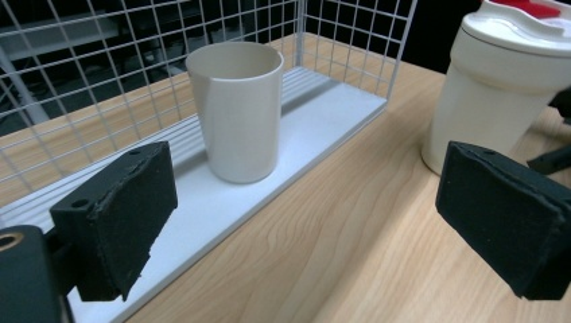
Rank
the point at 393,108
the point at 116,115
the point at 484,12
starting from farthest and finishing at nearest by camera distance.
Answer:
the point at 393,108 > the point at 116,115 > the point at 484,12

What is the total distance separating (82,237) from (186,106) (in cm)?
34.3

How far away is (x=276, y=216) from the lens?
256mm

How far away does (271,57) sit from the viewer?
234 millimetres

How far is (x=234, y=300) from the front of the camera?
0.200 m

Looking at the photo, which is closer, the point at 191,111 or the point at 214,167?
the point at 214,167

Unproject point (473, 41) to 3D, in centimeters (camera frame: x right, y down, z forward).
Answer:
(14.4, -9.3, 22.2)

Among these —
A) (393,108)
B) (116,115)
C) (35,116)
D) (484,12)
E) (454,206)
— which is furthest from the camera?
(35,116)

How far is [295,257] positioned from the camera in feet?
0.742

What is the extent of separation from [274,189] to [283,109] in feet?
0.435

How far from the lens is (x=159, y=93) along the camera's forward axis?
408 mm

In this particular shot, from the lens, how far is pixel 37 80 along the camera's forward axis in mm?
1728

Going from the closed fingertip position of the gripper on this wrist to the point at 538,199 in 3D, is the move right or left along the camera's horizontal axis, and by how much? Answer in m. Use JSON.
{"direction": "right", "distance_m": 0.045}

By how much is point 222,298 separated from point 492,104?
25.3cm

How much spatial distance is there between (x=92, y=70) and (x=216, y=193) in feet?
6.914

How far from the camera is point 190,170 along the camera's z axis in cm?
27.4

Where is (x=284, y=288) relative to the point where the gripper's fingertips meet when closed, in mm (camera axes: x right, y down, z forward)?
(-10, 88, 96)

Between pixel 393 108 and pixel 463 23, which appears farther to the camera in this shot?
pixel 393 108

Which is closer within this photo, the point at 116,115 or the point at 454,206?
the point at 454,206

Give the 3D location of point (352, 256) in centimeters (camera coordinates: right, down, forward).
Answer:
(5.2, 7.4, 22.9)

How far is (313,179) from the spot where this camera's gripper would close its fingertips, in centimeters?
18.1

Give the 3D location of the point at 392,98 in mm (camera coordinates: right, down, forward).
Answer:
(153, -90, 419)

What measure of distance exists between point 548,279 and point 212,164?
23.2 cm

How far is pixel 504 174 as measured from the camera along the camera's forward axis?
0.072 metres

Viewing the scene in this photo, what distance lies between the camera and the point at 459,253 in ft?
0.765

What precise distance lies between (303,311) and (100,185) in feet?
0.555

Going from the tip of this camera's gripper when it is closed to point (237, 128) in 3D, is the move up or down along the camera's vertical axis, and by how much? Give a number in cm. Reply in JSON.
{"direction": "up", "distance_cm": 2.7}
